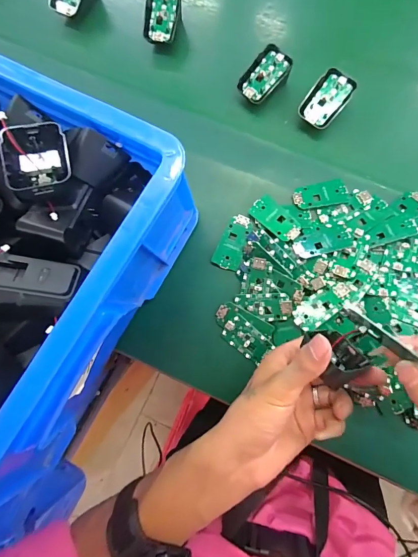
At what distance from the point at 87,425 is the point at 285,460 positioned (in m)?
0.564

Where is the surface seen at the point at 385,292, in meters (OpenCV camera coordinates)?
(0.182, 0.013, 0.329)

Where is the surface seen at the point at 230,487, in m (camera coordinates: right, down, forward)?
(0.019, 0.156, 0.269)

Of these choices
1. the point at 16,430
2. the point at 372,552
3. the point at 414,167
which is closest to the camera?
the point at 16,430

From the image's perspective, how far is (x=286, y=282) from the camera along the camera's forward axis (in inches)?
14.04

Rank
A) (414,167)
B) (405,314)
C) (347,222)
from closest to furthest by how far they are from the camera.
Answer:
(405,314)
(347,222)
(414,167)

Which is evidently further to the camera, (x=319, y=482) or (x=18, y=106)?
(x=319, y=482)

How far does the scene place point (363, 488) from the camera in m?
0.468

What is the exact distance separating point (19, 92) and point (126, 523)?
0.370 metres

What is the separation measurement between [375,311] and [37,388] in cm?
30.1

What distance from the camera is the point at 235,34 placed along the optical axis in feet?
2.059

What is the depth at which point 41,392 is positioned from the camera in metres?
0.246

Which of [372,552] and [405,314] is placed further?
[372,552]

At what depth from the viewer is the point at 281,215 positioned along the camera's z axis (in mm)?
374

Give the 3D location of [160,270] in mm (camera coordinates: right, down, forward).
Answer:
(-51, -12, 380)

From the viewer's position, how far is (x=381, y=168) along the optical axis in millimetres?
730

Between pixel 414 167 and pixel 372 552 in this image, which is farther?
pixel 414 167

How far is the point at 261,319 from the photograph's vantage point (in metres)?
0.366

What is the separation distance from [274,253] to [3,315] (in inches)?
10.03

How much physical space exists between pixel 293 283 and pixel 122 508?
250 millimetres

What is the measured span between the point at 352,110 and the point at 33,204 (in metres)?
0.675

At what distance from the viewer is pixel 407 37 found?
551mm

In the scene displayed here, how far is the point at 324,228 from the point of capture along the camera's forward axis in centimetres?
36.6
